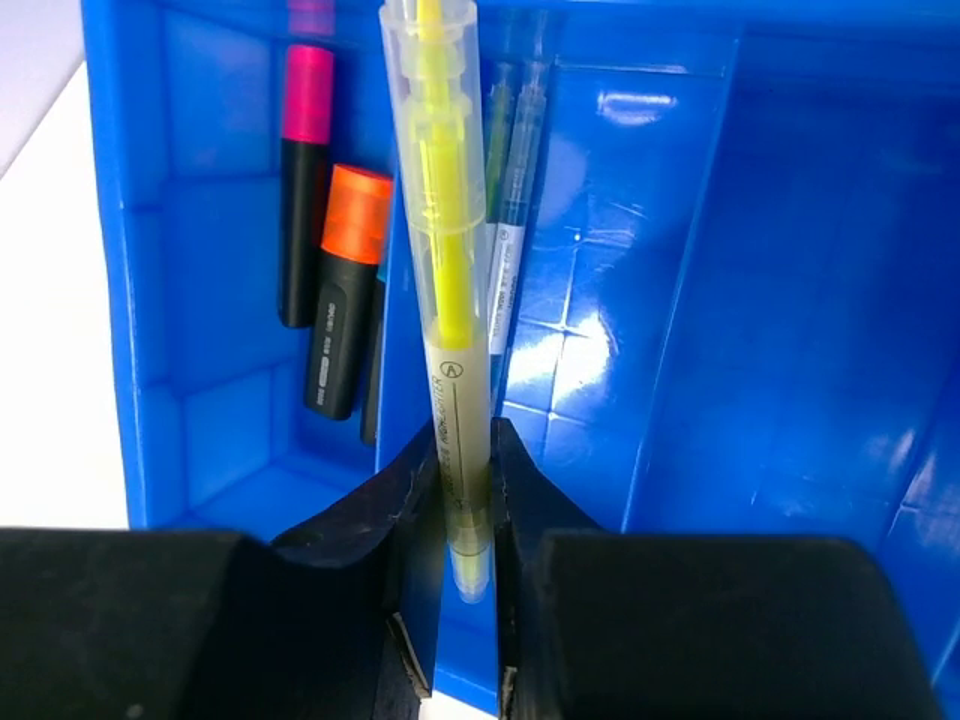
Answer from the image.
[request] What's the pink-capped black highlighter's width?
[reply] 18 millimetres
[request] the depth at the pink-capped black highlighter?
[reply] 208 millimetres
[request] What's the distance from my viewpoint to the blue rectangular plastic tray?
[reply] 199 millimetres
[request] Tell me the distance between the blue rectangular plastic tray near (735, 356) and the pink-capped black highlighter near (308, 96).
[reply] 175 millimetres
